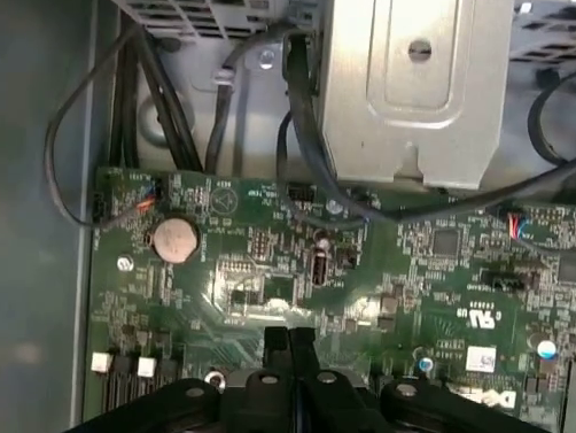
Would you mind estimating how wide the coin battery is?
approximately 20mm
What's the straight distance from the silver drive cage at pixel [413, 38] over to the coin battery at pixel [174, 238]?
approximately 132mm
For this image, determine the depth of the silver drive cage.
approximately 122mm
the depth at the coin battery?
approximately 204mm
